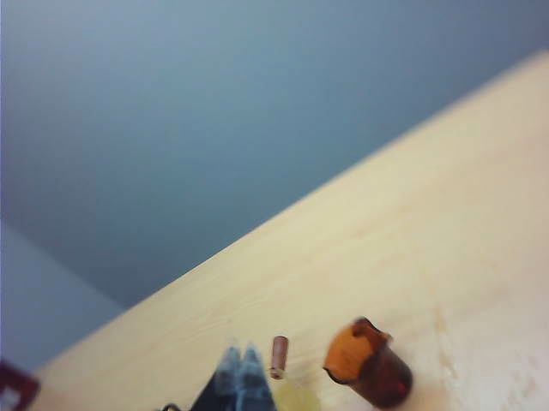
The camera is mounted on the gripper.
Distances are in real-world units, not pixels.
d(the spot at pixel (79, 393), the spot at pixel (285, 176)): 1324 mm
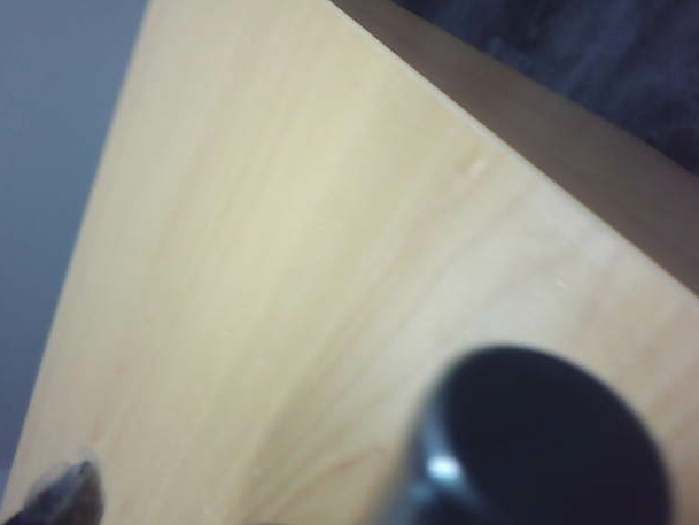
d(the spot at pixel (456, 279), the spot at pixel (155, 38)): 329 mm
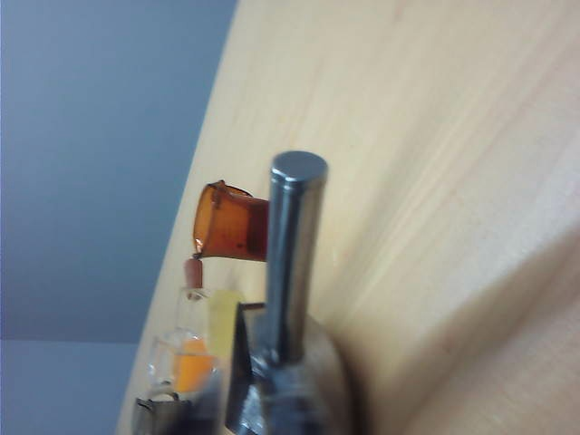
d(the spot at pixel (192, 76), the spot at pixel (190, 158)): 375 mm
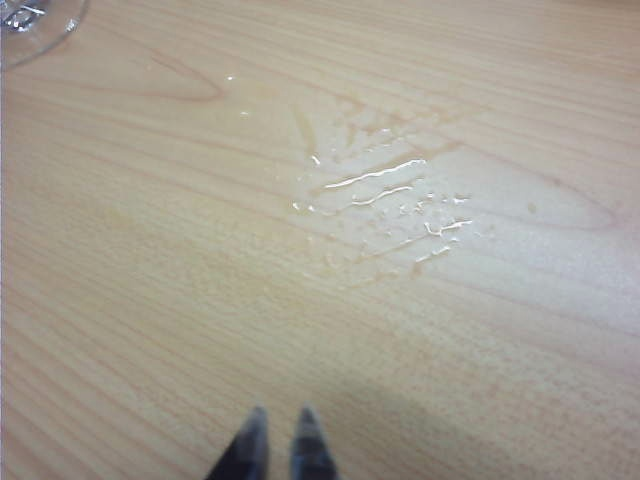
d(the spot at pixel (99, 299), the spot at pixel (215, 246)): 42 mm
